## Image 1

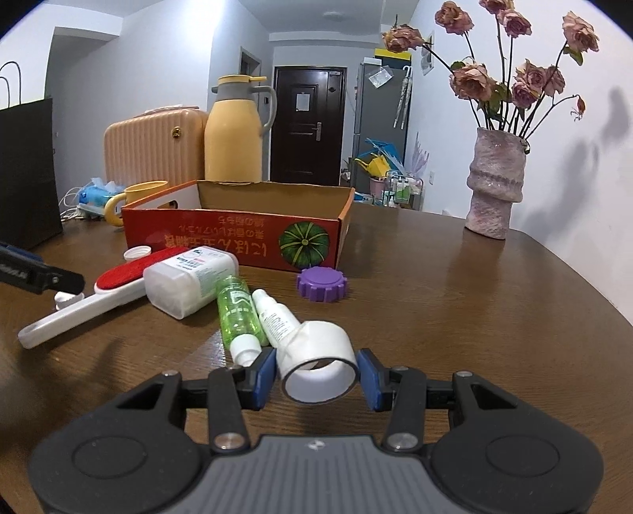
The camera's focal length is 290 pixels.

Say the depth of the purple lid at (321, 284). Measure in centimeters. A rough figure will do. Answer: 30 centimetres
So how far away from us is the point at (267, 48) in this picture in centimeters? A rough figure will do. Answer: 350 centimetres
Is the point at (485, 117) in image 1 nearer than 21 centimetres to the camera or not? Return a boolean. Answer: False
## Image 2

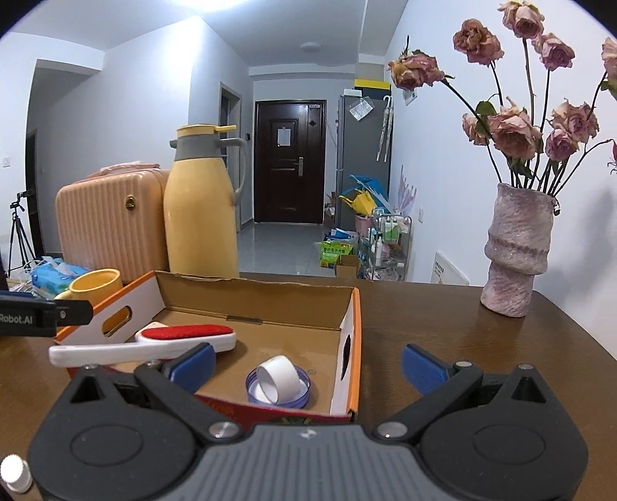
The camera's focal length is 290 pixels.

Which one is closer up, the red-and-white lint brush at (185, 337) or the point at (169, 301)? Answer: The red-and-white lint brush at (185, 337)
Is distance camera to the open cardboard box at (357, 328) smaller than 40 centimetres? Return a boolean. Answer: True
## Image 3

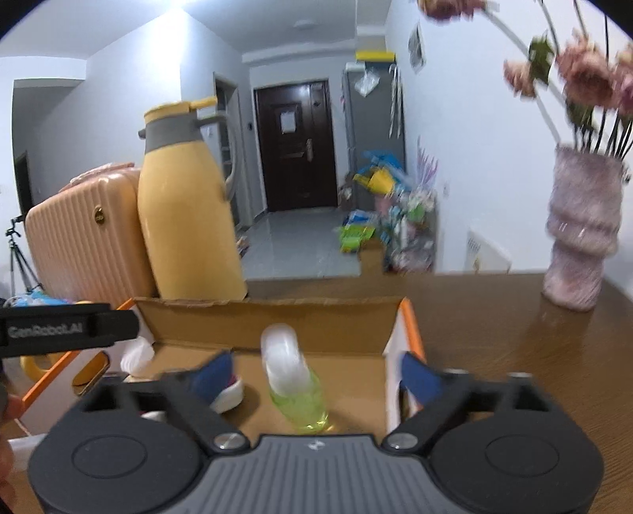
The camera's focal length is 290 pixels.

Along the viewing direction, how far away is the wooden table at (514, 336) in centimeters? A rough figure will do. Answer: 30 centimetres
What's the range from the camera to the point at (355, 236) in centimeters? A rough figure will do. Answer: 253 centimetres
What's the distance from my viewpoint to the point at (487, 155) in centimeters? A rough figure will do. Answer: 98 centimetres
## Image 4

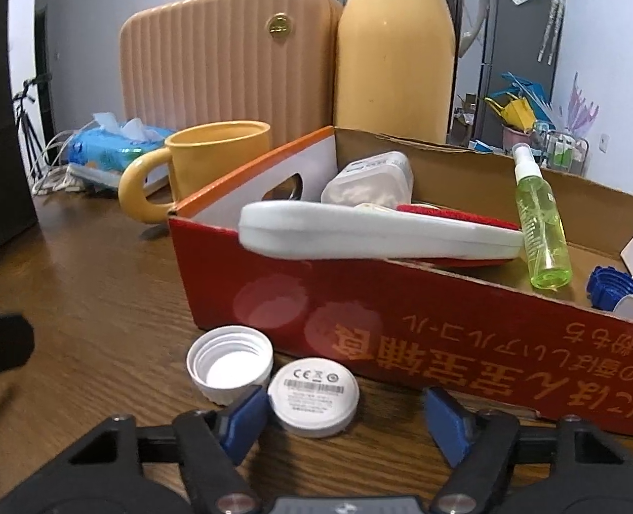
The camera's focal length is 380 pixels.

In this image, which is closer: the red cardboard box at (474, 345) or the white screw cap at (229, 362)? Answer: The red cardboard box
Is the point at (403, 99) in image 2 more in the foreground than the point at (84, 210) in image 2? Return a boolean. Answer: False
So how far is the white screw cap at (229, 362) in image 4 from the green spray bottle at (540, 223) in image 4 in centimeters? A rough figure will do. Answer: 22 centimetres
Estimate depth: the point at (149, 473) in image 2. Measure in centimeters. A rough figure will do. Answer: 4 centimetres
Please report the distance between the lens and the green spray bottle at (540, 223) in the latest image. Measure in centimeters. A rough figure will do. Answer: 23 centimetres
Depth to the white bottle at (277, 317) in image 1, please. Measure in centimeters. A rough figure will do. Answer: 23 centimetres
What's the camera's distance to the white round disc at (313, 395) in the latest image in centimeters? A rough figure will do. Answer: 16 centimetres
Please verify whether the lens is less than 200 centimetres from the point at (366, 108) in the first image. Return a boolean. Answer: False
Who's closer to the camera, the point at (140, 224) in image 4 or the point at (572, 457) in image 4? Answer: The point at (572, 457) in image 4
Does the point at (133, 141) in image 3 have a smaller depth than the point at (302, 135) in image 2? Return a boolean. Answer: True
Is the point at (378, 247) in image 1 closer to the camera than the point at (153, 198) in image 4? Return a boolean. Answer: False
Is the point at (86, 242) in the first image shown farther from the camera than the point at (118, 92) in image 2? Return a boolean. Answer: False
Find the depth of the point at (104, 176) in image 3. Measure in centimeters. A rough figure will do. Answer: 33 centimetres
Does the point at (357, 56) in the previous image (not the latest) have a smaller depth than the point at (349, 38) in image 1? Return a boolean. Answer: True
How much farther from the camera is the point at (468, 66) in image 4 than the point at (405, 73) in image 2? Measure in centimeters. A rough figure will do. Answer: 331 centimetres
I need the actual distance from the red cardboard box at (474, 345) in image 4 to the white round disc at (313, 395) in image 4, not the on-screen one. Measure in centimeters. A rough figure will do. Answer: 7 centimetres
